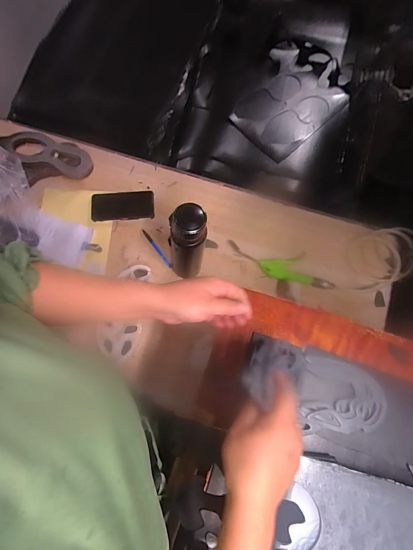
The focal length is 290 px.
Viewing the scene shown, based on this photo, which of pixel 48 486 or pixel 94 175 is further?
pixel 94 175

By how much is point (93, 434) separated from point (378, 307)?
75.3 cm

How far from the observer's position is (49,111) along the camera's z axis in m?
1.123

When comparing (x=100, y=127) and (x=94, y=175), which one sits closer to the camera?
(x=94, y=175)

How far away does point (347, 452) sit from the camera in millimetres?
367

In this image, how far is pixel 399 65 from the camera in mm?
1400

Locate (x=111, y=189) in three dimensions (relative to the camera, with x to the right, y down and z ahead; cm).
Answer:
(-26.8, -22.7, 80.8)

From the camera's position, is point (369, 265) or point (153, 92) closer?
point (369, 265)

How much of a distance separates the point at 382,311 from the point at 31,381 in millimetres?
796

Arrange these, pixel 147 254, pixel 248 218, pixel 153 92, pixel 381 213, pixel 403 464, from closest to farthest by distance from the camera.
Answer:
pixel 403 464 < pixel 147 254 < pixel 248 218 < pixel 381 213 < pixel 153 92

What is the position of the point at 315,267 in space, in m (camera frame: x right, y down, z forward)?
(0.270, -0.008, 0.776)

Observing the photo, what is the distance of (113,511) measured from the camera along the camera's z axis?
7.09 inches

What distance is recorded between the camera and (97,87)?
108.3cm

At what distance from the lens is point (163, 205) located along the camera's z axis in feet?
2.653

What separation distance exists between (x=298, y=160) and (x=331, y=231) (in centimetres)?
34.2

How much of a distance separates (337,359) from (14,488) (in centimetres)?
41.5

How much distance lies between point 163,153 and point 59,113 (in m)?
0.439

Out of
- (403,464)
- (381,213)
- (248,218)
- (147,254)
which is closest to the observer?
(403,464)

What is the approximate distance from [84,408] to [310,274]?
26.27 inches

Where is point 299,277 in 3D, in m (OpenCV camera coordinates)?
(0.224, 0.016, 0.755)

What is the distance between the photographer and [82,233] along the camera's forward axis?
75.4 cm

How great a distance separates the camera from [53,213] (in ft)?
2.531

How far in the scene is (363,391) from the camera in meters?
0.405
